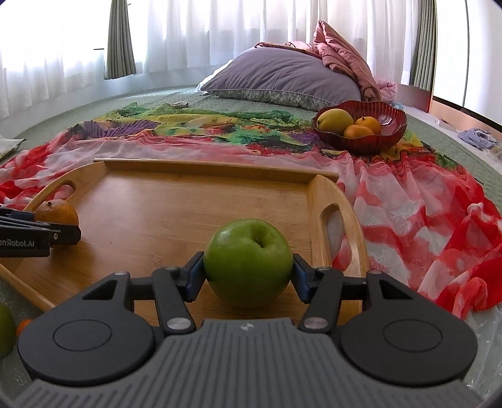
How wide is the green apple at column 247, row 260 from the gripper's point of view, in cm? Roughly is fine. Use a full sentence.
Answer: The width across the green apple at column 247, row 260 works out to 5 cm.
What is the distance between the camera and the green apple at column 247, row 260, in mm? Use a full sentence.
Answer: The depth of the green apple at column 247, row 260 is 110 mm.
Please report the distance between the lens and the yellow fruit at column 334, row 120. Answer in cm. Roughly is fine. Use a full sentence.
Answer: The yellow fruit at column 334, row 120 lies at roughly 44 cm from the camera.
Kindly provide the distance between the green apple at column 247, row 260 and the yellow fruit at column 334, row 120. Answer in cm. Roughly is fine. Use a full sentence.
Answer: The distance from the green apple at column 247, row 260 to the yellow fruit at column 334, row 120 is 42 cm.
